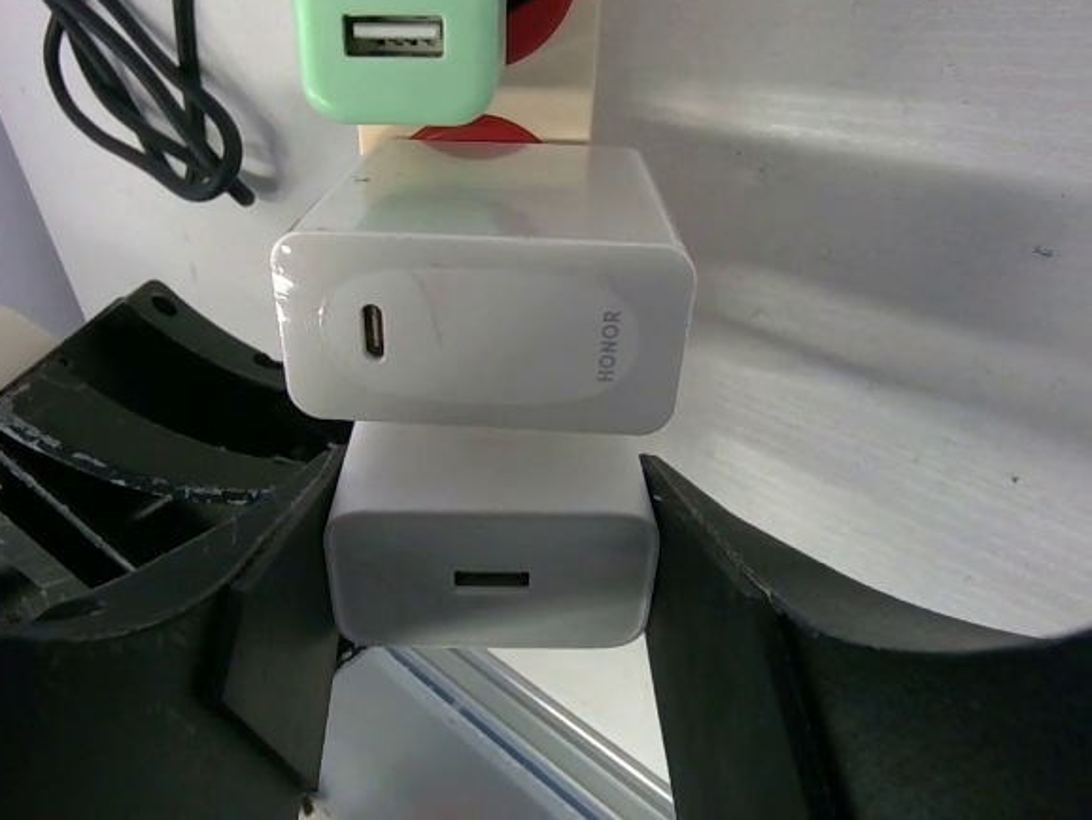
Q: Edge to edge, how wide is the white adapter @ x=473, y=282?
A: about 5.7 cm
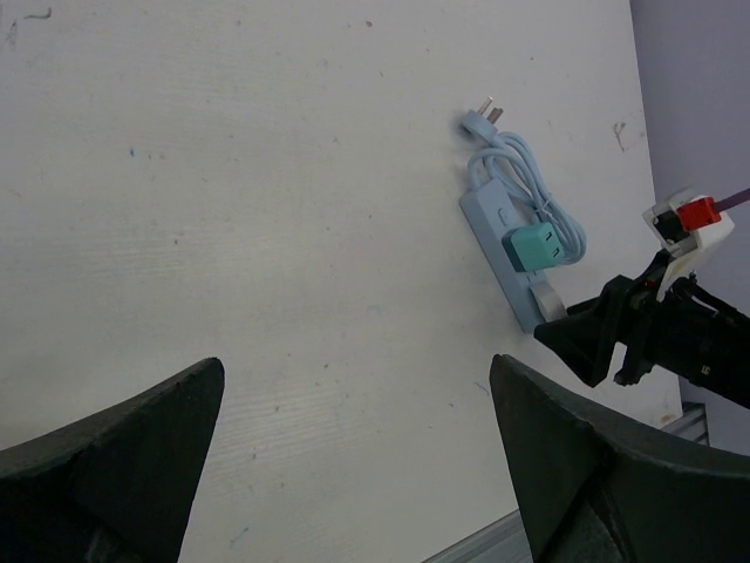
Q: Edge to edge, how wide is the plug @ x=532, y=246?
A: about 4.8 cm
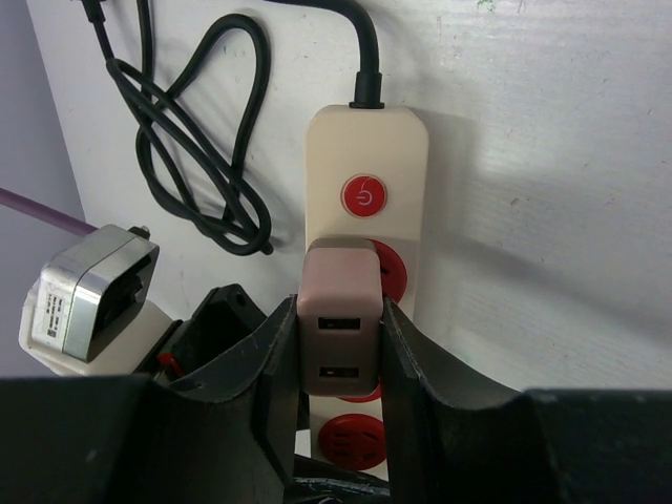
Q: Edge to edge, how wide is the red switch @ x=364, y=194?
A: about 1.6 cm
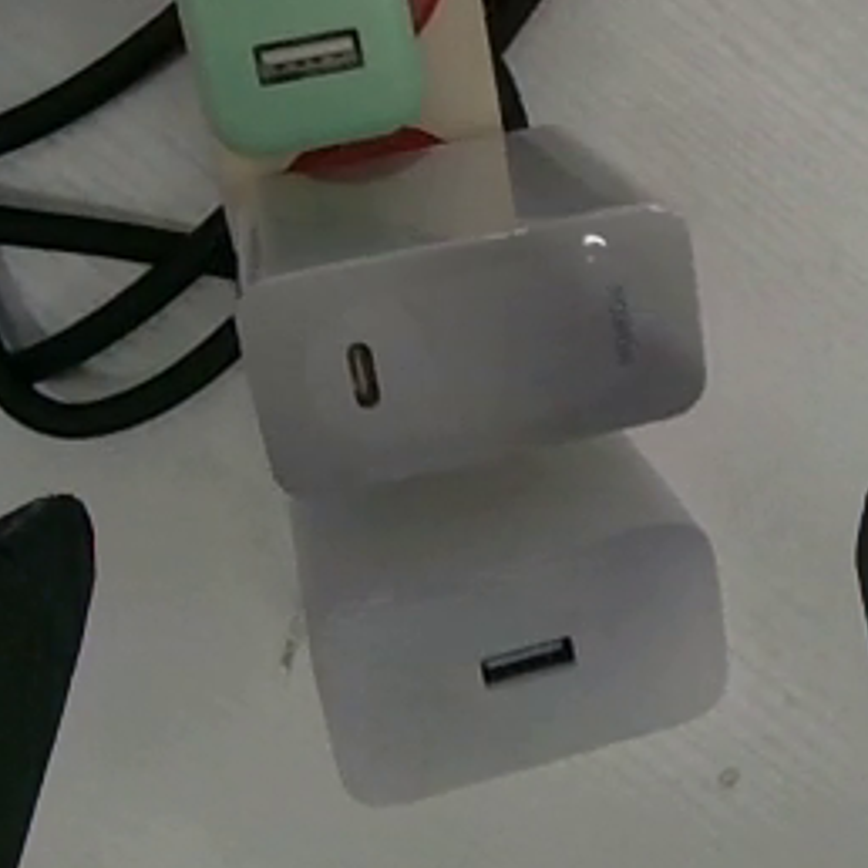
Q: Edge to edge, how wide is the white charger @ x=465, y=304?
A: about 5.4 cm
